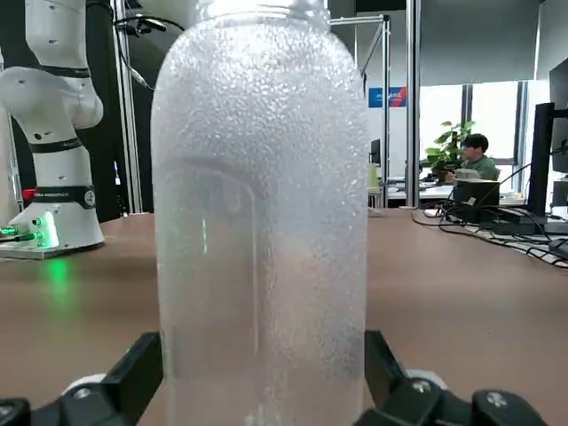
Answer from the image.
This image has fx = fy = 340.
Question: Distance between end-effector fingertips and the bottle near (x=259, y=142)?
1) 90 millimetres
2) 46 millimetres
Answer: 1) 90 millimetres

